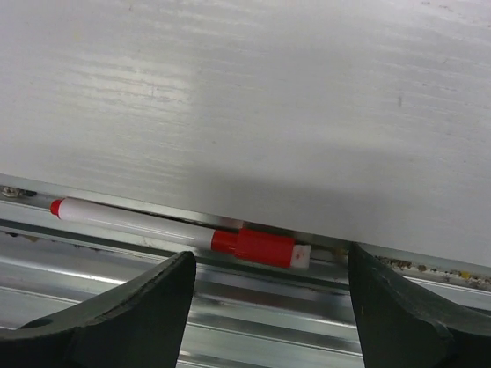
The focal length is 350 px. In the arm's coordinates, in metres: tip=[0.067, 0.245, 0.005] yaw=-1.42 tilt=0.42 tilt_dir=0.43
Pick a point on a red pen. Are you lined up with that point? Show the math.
Red pen: at (132, 221)
Where the gripper would land: (270, 258)
Error right in the image ≈ -0.054 m
Error up in the image ≈ 0.020 m
Image right, in the arm's axes = (cos(yaw), sin(yaw)) = (cos(-1.42), sin(-1.42)) = (0.150, -0.989)
Image up, in the arm's axes = (-sin(yaw), cos(yaw)) = (0.989, 0.150)
Move = error right × image right + error up × image up = -0.054 × (0.150, -0.989) + 0.020 × (0.989, 0.150) = (0.012, 0.056) m
Target = tip + move = (0.067, 0.245) + (0.012, 0.056) = (0.079, 0.301) m
Length of the move = √(0.012² + 0.056²) = 0.057 m
Lined up (within 0.02 m)? 0.057 ≥ 0.02, so no
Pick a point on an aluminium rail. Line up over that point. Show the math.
Aluminium rail: at (264, 352)
Where the gripper would land: (270, 258)
Error right in the image ≈ -0.003 m
Error up in the image ≈ -0.049 m
Image right, in the arm's axes = (cos(yaw), sin(yaw)) = (cos(-1.42), sin(-1.42)) = (0.150, -0.989)
Image up, in the arm's axes = (-sin(yaw), cos(yaw)) = (0.989, 0.150)
Move = error right × image right + error up × image up = -0.003 × (0.150, -0.989) + (-0.049) × (0.989, 0.150) = (-0.049, -0.004) m
Target = tip + move = (0.067, 0.245) + (-0.049, -0.004) = (0.018, 0.241) m
Length of the move = √((-0.049)² + (-0.004)²) = 0.049 m
Lined up to begin with (within 0.02 m)? 0.049 ≥ 0.02, so no
